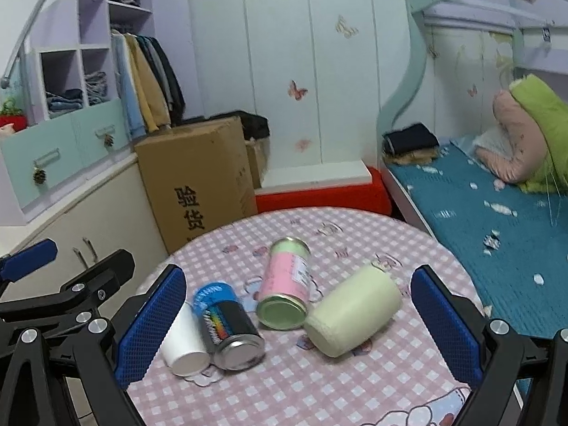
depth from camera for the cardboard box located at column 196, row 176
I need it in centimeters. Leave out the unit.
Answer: 115.3
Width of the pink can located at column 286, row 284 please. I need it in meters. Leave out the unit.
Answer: 0.063
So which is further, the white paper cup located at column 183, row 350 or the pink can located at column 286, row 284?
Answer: pink can
